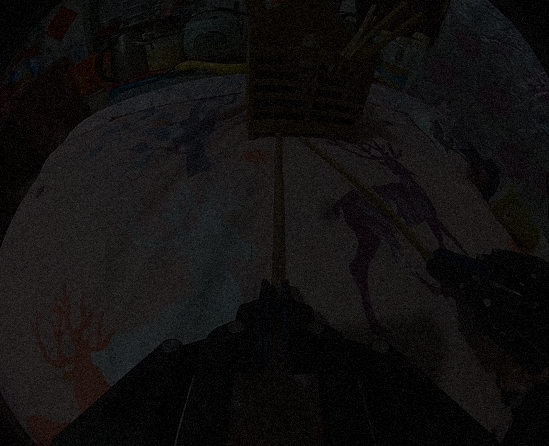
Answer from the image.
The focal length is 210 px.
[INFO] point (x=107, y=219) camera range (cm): 14
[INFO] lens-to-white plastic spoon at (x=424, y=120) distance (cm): 36
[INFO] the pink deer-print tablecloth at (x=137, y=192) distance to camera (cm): 16
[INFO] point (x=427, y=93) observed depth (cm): 46
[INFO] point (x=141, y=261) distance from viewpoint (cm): 13
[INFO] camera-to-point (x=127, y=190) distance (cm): 16
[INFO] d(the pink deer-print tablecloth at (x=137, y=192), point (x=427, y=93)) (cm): 84
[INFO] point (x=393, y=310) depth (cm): 12
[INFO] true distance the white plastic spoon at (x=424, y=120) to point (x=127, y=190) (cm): 58
